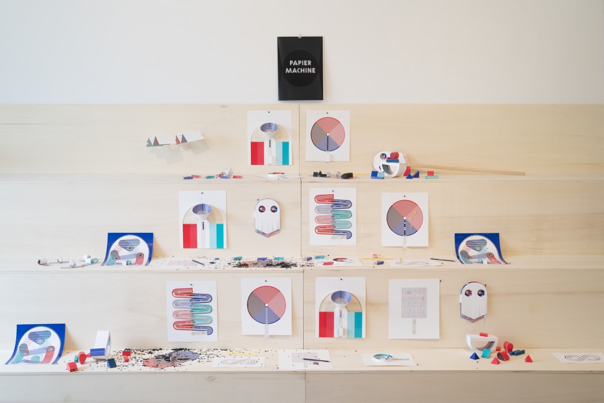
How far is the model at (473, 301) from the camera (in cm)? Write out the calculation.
Endpoints: (473, 281), (473, 322)
True size: about 17.4 cm
Size in pixels = 322 - 281 = 41 px
Focal length: about 840 px
Distance = focal length * true size / size in pixels = 840 * 17.4 / 41 = 356.5 cm
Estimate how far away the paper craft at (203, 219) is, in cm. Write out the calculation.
Endpoints: (203, 190), (203, 248)
True size: about 29.9 cm
Size in pixels = 248 - 190 = 58 px
Distance = focal length * true size / size in pixels = 840 * 29.9 / 58 = 433.0 cm
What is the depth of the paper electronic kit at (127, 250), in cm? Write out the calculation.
Endpoints: (106, 249), (153, 249)
True size: about 20.8 cm
Size in pixels = 153 - 106 = 47 px
Distance = focal length * true size / size in pixels = 840 * 20.8 / 47 = 371.7 cm
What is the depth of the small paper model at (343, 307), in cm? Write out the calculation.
Endpoints: (340, 277), (340, 338)
True size: about 25.8 cm
Size in pixels = 338 - 277 = 61 px
Distance = focal length * true size / size in pixels = 840 * 25.8 / 61 = 355.3 cm
